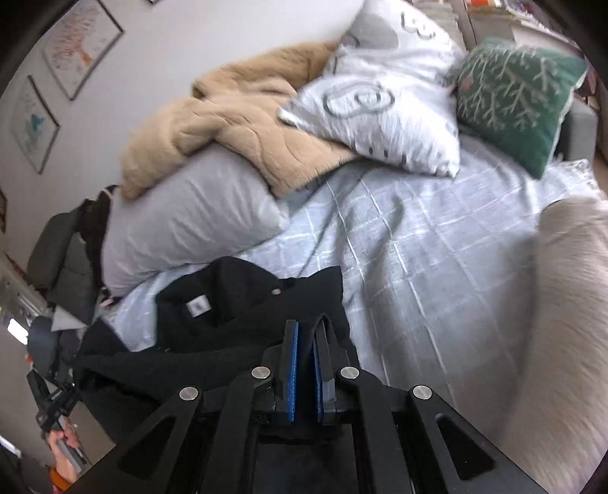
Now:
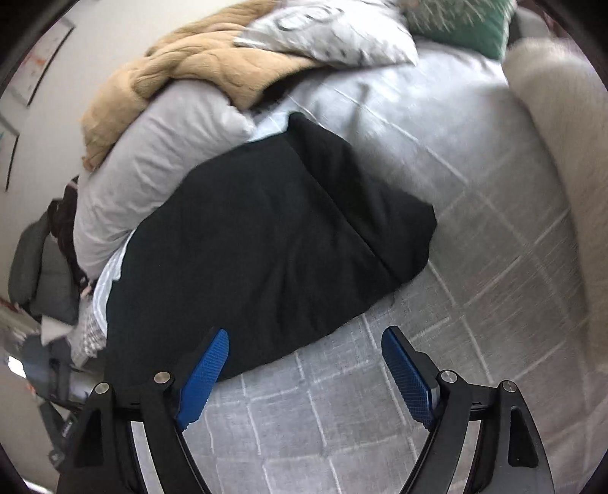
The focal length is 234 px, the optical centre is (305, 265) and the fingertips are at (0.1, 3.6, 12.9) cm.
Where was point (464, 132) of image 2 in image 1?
[465, 315]
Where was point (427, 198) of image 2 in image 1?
[410, 376]
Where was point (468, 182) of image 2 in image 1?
[445, 373]
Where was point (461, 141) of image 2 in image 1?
[459, 327]
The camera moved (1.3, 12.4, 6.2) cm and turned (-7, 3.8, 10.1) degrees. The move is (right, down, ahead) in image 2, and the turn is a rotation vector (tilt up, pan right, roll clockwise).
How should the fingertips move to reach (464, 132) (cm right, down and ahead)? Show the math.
Match in image 1: (465, 315)
Lens distortion: too large to triangulate
Depth ≈ 14.4 cm
Right of the camera ≈ 13.8 cm
Down from the camera ≈ -11.6 cm
From the fingertips = (right, down, depth) - fingertips = (13.8, -11.6, 14.4) - (0.1, 3.6, 12.9) = (13.7, -15.2, 1.5) cm
Would the fingertips close on that exact spot? no
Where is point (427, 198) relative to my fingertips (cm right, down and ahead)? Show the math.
Match in image 1: (410, 376)
Lens distortion: too large to triangulate
Depth ≈ 17.4 cm
Right of the camera ≈ 10.4 cm
Down from the camera ≈ -5.6 cm
From the fingertips = (right, down, depth) - fingertips = (10.4, -5.6, 17.4) - (0.1, 3.6, 12.9) = (10.3, -9.2, 4.5) cm
Would the fingertips close on that exact spot? no
